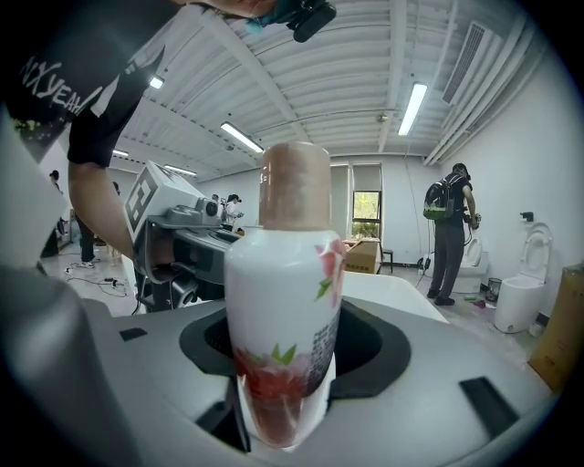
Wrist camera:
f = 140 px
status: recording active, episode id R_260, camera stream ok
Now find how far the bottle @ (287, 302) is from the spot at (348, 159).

13.3 feet

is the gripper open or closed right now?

open, around a bottle

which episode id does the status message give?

the episode id is R_260.

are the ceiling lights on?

yes, they're on

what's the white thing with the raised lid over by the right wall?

a toilet

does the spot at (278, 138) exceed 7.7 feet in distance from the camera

Yep

